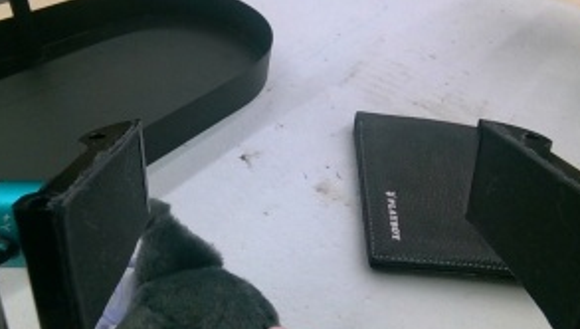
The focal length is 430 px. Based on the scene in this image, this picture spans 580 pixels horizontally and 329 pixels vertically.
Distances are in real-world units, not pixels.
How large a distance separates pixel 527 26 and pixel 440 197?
325 millimetres

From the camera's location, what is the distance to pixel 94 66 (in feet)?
1.008

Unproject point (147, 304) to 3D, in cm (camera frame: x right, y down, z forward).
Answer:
(-4.7, 4.6, 14.2)

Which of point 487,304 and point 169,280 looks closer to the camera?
point 169,280

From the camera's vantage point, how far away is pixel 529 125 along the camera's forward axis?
1.092ft

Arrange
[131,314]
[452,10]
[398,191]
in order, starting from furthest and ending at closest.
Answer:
[452,10]
[398,191]
[131,314]

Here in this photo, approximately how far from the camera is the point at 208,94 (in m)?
0.258

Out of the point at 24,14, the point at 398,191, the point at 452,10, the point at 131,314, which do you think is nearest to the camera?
the point at 131,314

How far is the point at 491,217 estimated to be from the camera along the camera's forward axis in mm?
99

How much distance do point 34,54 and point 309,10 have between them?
9.91 inches

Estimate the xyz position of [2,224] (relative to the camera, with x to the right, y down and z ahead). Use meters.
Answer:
(-0.050, 0.011, 0.073)

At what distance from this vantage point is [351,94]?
0.330m

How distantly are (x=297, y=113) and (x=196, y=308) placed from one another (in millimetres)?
186

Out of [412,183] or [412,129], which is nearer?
[412,183]

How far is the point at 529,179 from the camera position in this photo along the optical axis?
8.6cm

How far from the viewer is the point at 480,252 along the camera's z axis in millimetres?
223

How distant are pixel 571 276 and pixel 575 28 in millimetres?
514

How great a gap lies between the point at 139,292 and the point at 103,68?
0.213 meters

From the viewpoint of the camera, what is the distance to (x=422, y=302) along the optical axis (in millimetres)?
214

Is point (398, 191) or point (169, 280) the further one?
point (398, 191)

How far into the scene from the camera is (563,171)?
79 millimetres

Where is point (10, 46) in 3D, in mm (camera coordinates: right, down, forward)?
(-198, -84, 290)

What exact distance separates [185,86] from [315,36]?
142mm
